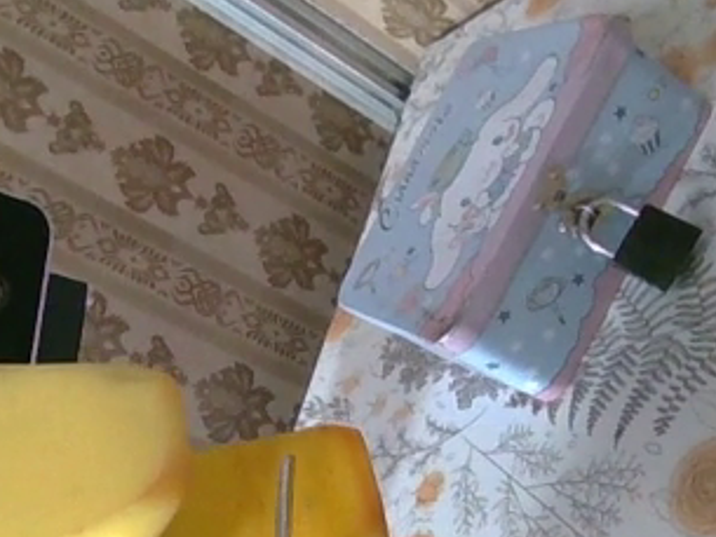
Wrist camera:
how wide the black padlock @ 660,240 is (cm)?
Side to side, the width of the black padlock @ 660,240 is about 3.0 centimeters.
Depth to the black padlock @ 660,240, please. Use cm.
The camera sees the black padlock @ 660,240 at a depth of 41.0 centimeters.
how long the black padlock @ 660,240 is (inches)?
Lengthwise, the black padlock @ 660,240 comes in at around 2.2 inches.
